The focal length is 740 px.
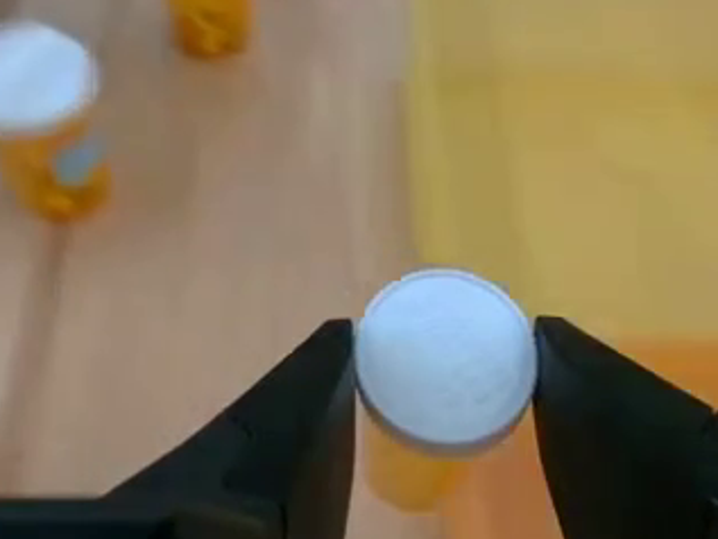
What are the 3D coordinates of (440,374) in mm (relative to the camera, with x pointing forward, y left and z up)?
(104, -11, -15)

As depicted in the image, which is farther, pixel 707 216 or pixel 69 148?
pixel 707 216

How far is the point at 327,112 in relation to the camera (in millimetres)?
336

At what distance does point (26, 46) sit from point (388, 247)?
0.511 ft

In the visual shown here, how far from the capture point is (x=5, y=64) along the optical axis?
0.814ft

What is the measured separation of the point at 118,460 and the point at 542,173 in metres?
0.213

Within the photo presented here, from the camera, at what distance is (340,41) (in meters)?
0.358

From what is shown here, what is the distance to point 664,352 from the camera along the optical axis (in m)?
0.228

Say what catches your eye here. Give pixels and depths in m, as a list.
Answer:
- bottle (436, 383): 0.103 m

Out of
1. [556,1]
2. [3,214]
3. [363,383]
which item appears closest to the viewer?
[363,383]

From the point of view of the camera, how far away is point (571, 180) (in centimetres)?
33.3

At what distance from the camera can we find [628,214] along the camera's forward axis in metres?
0.327

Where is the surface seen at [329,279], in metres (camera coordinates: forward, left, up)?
(0.296, 0.012, -0.004)

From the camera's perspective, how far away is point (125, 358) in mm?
273

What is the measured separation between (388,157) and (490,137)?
0.166ft

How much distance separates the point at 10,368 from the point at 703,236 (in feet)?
0.952

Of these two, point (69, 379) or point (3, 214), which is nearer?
point (69, 379)

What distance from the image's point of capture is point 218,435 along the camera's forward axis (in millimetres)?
70
